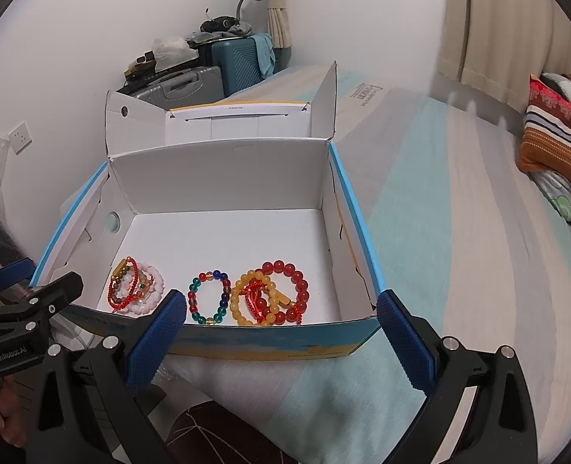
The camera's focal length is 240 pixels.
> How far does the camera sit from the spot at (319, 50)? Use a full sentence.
The spot at (319, 50) appears at a camera distance of 1010 mm.
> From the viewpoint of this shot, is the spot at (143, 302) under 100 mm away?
no
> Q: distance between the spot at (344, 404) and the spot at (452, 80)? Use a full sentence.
A straight line from the spot at (344, 404) to the spot at (452, 80) would be 1324 mm long.
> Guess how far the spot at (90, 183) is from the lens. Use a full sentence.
The camera sees the spot at (90, 183) at a depth of 237 mm.
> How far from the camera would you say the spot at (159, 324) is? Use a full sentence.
The spot at (159, 324) has a depth from the camera of 79 mm.
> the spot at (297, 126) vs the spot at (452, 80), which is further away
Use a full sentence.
Between the spot at (297, 126) and the spot at (452, 80), the object deeper in the scene is the spot at (452, 80).
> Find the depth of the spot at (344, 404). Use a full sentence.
Looking through the camera, the spot at (344, 404) is about 184 mm away.
